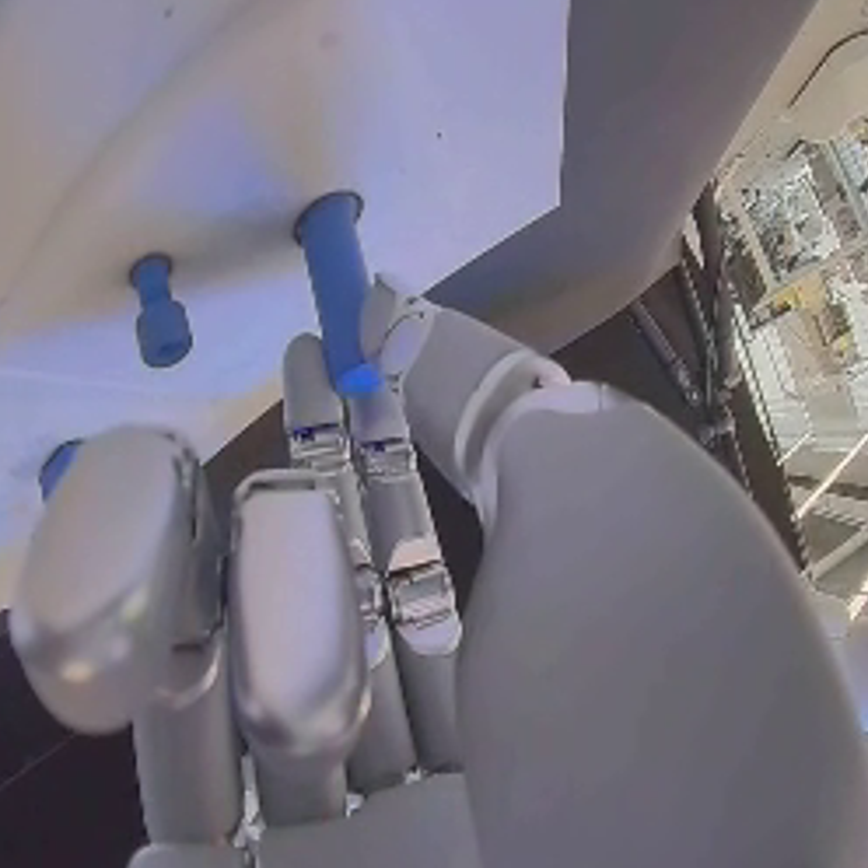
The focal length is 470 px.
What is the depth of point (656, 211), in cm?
31.4
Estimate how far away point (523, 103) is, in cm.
13.6
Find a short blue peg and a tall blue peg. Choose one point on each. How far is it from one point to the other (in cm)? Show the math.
Short blue peg: pixel (155, 302), depth ≈ 9.2 cm
Tall blue peg: pixel (330, 271), depth ≈ 11.8 cm
Difference across the image ≈ 3.8 cm
Depth difference = 11.8 - 9.2 = 2.6 cm
Straight-line distance = √(difference across the image² + depth difference²) = √(3.8² + 2.6²) = 4.6 cm
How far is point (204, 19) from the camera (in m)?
0.057
